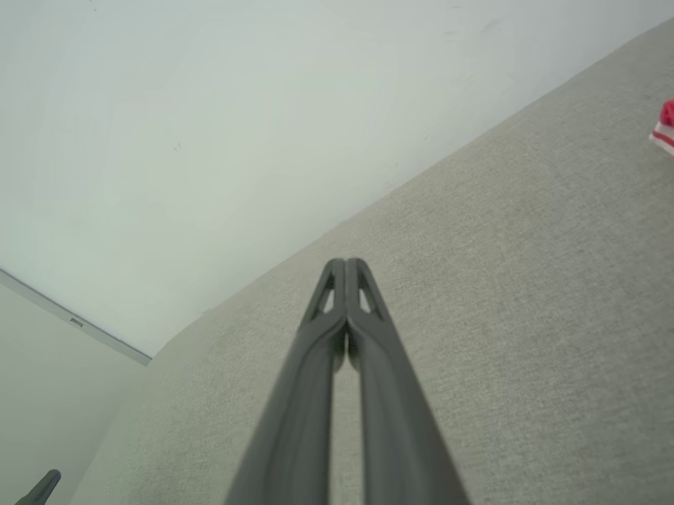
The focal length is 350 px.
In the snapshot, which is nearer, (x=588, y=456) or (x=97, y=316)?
(x=588, y=456)

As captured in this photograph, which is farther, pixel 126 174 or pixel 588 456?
pixel 126 174

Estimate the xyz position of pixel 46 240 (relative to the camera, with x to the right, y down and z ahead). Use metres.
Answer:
(-0.733, -0.031, 0.855)

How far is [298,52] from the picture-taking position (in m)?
0.55

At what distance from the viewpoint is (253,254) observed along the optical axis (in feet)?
2.62

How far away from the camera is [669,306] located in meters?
0.17

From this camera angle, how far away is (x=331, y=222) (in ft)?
2.37

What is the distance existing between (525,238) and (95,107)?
76.2 cm

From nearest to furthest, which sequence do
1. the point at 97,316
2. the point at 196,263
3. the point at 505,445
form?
the point at 505,445 → the point at 196,263 → the point at 97,316

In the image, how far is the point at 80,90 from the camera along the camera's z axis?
626mm

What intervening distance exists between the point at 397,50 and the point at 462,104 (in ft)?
0.45

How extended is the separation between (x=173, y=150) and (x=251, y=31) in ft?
0.90

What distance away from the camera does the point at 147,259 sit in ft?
2.80

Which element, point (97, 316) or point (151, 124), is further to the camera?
point (97, 316)

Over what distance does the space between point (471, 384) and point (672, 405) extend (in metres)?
0.10

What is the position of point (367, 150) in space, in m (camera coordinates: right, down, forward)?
(0.056, -0.188, 0.626)

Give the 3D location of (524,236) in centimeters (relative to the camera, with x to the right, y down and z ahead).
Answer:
(14.4, -1.2, 25.9)

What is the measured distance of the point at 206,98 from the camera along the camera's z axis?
0.61 m

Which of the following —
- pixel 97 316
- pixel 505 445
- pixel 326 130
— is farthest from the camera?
pixel 97 316

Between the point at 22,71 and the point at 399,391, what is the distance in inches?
35.31

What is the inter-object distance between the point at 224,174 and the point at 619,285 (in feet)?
2.16

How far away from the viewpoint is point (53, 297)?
3.255ft

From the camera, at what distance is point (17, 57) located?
603 mm
